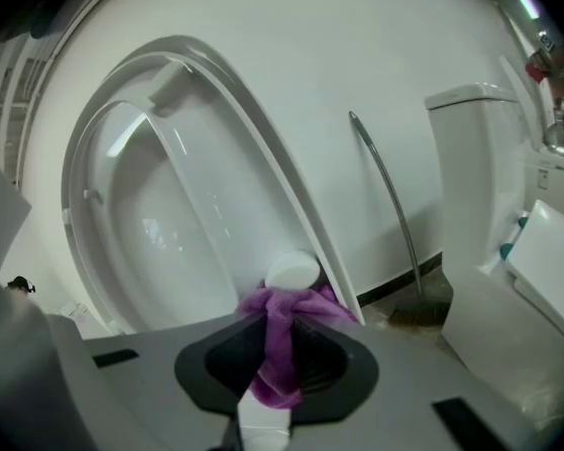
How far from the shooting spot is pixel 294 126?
16.56 inches

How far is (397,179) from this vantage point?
18.11 inches

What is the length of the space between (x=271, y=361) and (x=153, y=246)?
21.6 cm

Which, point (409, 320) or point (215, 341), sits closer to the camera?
point (215, 341)

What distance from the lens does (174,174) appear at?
0.161 metres

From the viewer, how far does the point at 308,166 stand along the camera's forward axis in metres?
0.456

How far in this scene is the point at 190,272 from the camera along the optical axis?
18.4 centimetres

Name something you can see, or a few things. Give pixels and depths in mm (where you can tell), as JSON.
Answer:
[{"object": "cloth", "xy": [276, 329], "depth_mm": 90}, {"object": "long-handled brush", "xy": [421, 311]}, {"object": "round white seat bumper", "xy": [293, 268], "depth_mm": 116}]

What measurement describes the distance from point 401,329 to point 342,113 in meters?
0.824

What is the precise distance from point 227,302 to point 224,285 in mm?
27

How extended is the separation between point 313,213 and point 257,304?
79mm

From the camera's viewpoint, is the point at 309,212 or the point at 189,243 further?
the point at 189,243

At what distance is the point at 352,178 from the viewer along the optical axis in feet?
1.525

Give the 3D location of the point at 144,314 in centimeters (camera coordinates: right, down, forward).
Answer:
(-26.1, 16.5, 20.0)

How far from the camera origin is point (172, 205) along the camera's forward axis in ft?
0.556

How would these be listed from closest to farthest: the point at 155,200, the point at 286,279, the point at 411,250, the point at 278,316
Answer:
the point at 278,316 < the point at 286,279 < the point at 155,200 < the point at 411,250

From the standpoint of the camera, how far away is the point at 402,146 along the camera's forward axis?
1.399 ft

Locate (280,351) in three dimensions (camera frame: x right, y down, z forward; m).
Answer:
(0.000, 0.090, 0.088)
